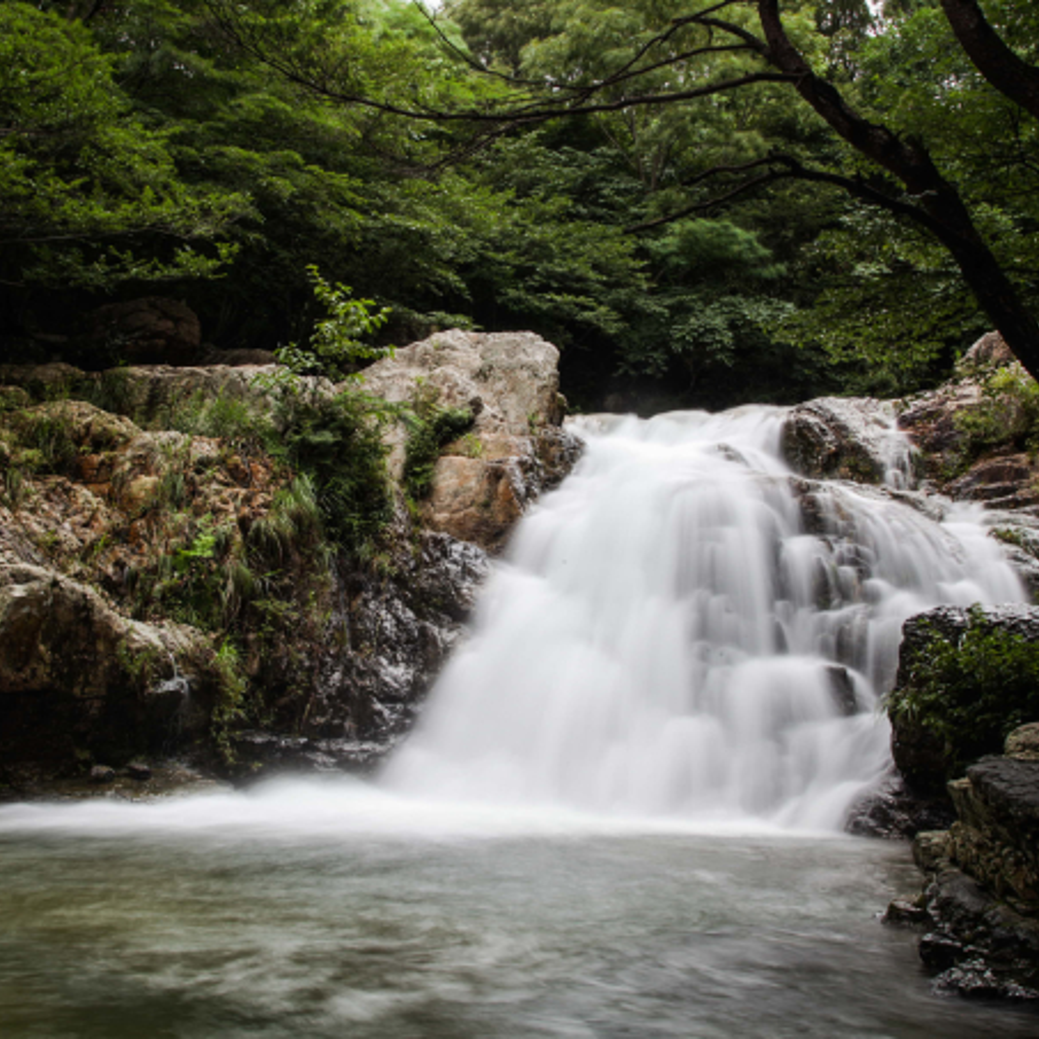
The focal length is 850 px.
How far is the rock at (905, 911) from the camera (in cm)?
403.9
